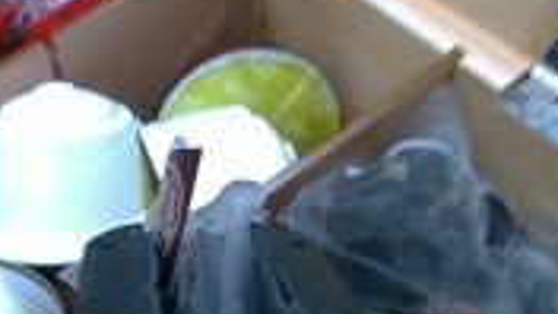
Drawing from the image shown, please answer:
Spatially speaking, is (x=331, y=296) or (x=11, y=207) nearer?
(x=331, y=296)

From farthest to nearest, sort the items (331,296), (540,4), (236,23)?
(236,23), (540,4), (331,296)

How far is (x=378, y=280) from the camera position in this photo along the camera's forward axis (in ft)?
0.484

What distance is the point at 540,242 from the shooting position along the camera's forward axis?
16.7 centimetres

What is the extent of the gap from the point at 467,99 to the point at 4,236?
111 mm

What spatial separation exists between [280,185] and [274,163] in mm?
22

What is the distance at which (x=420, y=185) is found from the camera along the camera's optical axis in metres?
0.153

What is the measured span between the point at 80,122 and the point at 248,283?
7.7 centimetres

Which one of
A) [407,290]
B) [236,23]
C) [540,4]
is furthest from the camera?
[236,23]

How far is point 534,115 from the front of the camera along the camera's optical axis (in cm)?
16.5

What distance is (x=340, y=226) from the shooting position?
0.148 metres

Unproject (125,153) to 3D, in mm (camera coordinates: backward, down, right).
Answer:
(-159, -1, -36)

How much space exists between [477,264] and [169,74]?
0.332 feet

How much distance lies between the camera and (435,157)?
0.154 m

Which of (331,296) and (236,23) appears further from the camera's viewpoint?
(236,23)

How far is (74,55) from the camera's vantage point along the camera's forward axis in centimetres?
17.8

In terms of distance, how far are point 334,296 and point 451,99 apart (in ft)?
0.305

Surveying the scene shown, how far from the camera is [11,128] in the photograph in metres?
0.154

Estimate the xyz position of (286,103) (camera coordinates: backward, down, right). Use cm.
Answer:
(-19.0, -1.4, 0.1)

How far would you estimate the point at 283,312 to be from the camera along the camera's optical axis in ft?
0.279

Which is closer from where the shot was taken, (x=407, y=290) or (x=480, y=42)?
(x=407, y=290)

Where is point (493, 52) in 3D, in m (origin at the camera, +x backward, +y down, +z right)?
(-0.173, -0.023, 0.047)

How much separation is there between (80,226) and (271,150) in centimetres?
4.9
